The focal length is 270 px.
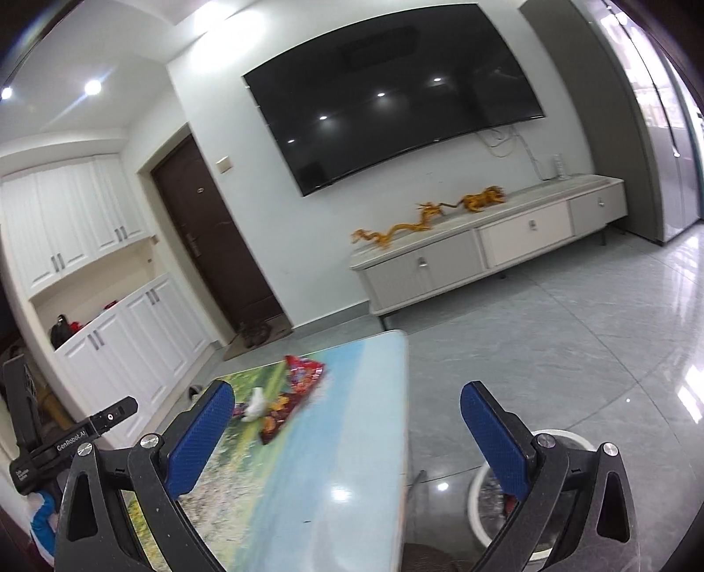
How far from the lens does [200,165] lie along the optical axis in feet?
6.45

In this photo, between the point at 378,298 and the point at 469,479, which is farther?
the point at 378,298

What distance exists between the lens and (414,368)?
43.19 inches

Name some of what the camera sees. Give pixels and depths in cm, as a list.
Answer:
- white trash bin [480, 488]: 34.6 cm

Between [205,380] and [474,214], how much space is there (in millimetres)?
2256

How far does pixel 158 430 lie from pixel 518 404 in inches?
87.65

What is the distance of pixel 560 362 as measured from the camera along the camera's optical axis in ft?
2.37

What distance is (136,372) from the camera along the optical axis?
5.058 feet

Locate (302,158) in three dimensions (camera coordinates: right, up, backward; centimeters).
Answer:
(-24.0, 78.9, -127.7)

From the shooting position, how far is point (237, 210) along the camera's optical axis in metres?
1.52

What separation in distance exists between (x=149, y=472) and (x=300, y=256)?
162.4 cm

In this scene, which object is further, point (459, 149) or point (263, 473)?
point (459, 149)

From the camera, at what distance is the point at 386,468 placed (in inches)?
10.81

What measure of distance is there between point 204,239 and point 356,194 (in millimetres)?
1667

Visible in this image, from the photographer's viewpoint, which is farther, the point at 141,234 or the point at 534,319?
the point at 141,234

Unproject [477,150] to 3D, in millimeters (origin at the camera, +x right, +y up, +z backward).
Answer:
(733, 884, -1216)

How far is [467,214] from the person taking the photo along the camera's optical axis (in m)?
1.25

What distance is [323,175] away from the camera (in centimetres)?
131.7
